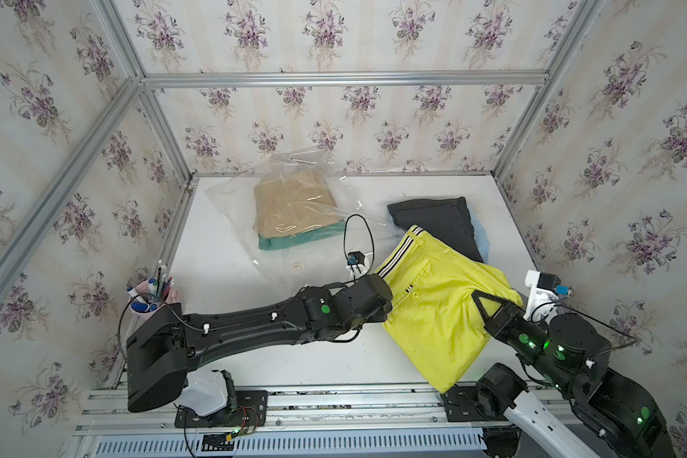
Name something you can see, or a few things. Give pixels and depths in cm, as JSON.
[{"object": "beige folded trousers", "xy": [295, 202], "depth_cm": 100.3}]
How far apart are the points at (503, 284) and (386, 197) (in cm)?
57.2
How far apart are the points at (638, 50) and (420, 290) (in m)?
0.719
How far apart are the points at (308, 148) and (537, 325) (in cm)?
87.3
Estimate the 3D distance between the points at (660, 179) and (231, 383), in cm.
99.0
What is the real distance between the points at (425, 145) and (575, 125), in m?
0.441
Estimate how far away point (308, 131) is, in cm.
113.1
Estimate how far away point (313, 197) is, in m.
1.023
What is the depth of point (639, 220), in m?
0.727
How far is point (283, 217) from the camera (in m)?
1.038
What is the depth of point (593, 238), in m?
0.860
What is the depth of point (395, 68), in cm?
98.1
